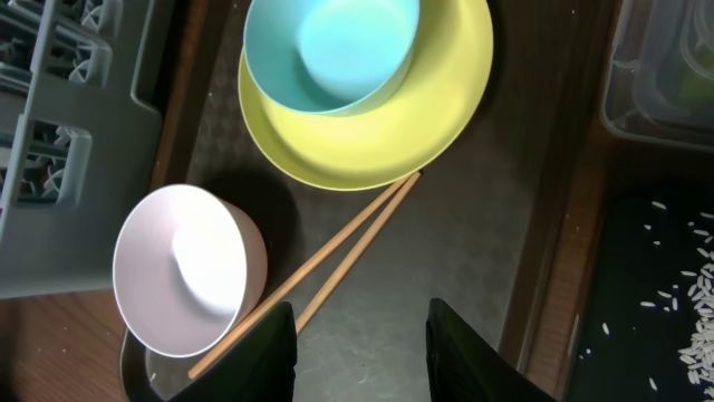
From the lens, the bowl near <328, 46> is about 27.6 centimeters away.
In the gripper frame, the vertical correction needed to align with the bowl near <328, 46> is 6.3 centimeters up.
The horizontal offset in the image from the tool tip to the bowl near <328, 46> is 2.1 centimeters to the left.
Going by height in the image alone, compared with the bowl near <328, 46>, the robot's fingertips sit lower.
